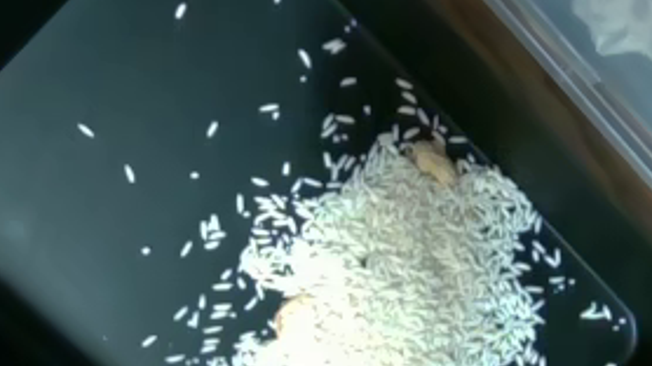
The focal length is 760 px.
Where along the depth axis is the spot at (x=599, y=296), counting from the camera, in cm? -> Around 30.5 centimeters.
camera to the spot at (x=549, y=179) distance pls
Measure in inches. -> It's about 11.6 inches away.
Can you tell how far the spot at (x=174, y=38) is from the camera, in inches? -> The depth is 10.9 inches.
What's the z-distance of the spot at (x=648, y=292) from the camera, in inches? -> 11.8 inches.
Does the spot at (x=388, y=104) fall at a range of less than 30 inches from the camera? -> yep
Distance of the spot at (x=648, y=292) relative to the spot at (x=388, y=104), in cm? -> It's about 12.5 centimeters.
